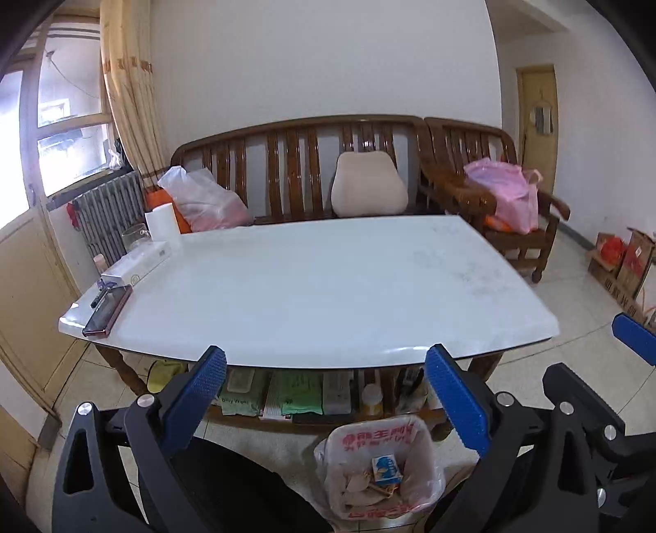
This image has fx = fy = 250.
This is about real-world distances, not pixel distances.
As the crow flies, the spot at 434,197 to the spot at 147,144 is 169.5 cm.
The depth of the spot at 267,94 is 121.9 cm.
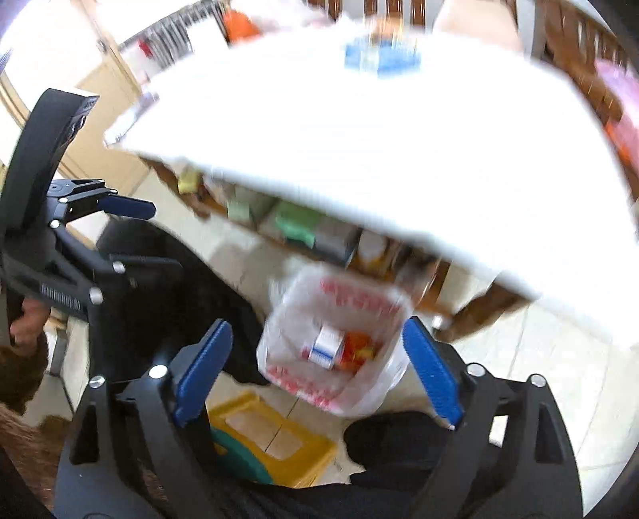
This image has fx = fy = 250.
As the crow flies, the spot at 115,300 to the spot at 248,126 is 27.6 cm.
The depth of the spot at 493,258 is 10.1 cm.
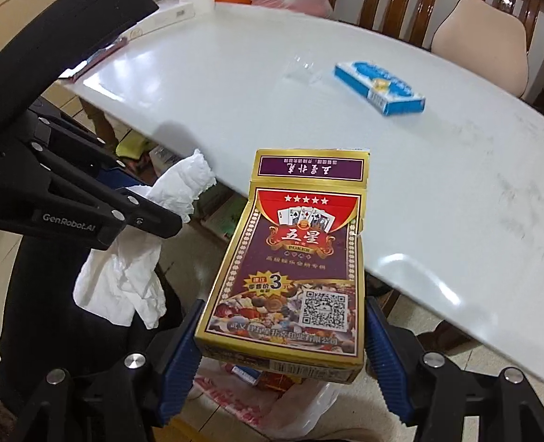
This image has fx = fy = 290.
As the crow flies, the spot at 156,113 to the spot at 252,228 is 24.5 cm.
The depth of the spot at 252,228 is 13.9 cm.
